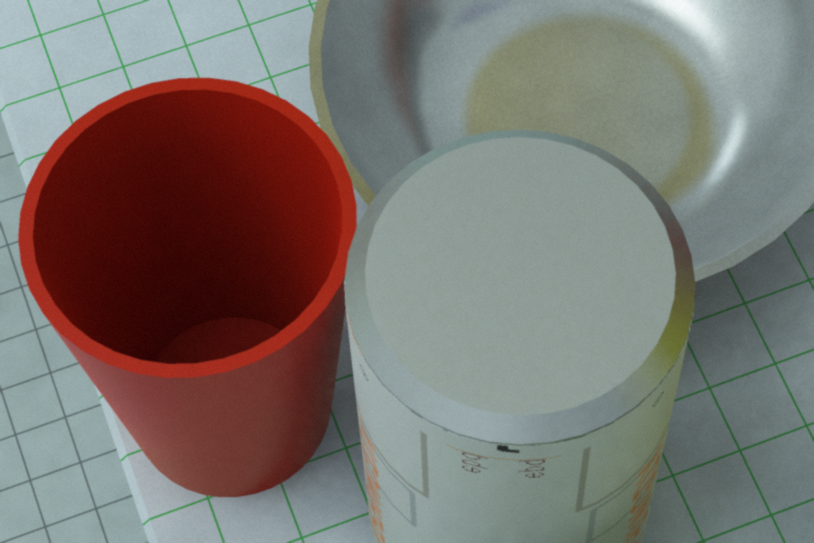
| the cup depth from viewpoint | 513 mm. |
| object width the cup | 67 mm. |
